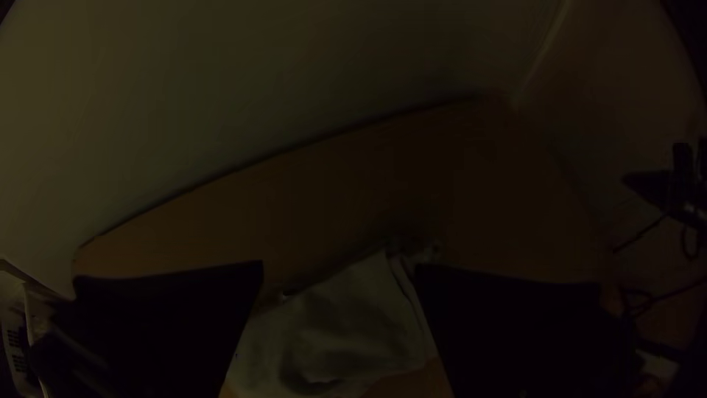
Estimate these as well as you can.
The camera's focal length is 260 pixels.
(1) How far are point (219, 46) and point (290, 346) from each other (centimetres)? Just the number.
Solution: 39.7
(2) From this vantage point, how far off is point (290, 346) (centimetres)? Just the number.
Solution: 28.0
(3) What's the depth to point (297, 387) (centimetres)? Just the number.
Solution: 24.1
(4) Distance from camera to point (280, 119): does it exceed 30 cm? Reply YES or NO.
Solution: YES
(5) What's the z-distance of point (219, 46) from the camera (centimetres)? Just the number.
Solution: 25.9
